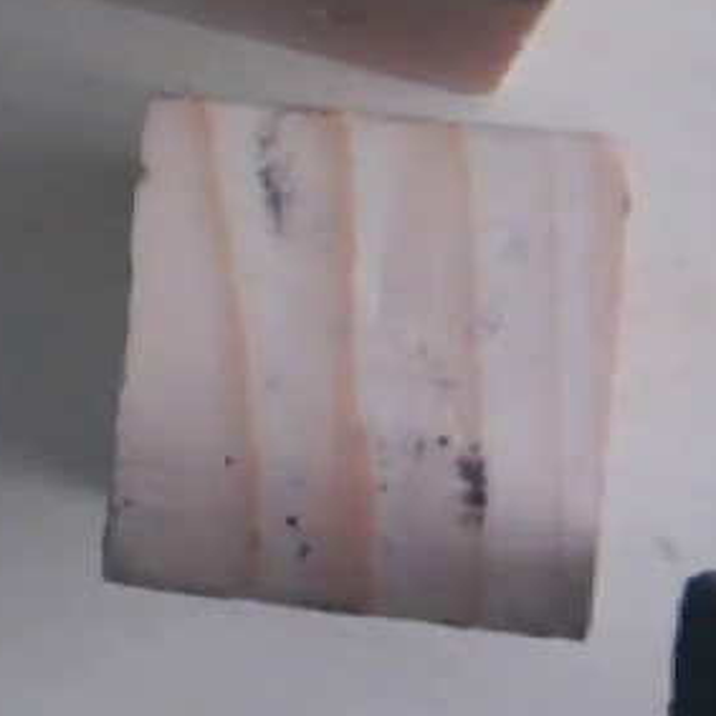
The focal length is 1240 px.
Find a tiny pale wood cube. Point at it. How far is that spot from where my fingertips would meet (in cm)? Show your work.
Where the fingertips would meet: at (298, 675), depth: about 12.0 cm
Tiny pale wood cube: at (368, 406), depth: about 12.5 cm
Forward = object depth - fingertip depth = 12.5 - 12.0 = 0.5 cm
Right of the fingertips: about 0.7 cm
Down from the fingertips: about -2.6 cm
Distance = sqrt(forward^2 + right^2 + down^2) = sqrt(0.5^2 + 0.7^2 + (-2.6)^2) = 2.7 cm
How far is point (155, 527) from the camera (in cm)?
12.6
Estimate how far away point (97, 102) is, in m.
0.176
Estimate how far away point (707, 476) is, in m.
0.172
